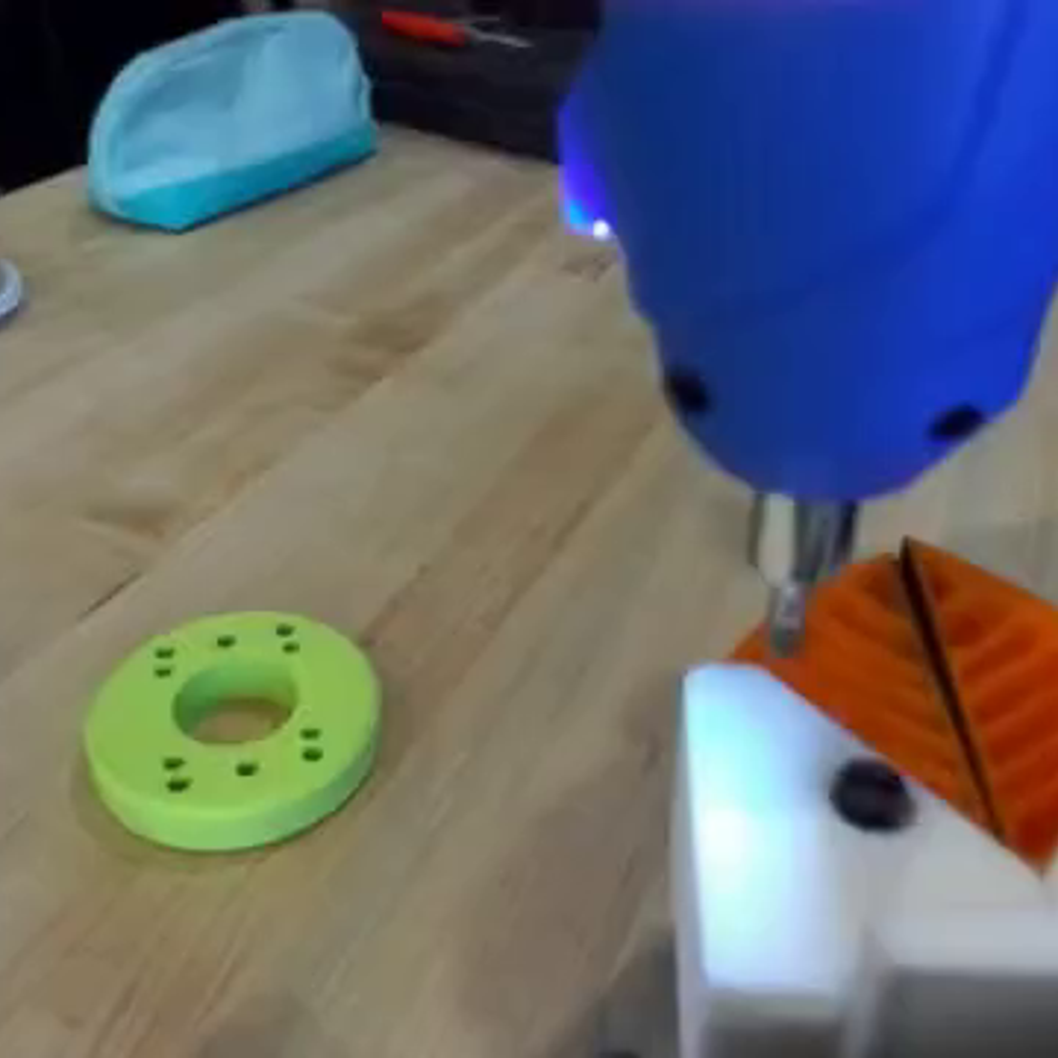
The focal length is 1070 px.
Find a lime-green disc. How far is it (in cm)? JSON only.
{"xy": [201, 794], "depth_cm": 31.0}
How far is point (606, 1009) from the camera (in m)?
0.293
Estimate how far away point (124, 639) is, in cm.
38.2
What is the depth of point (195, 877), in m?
0.311
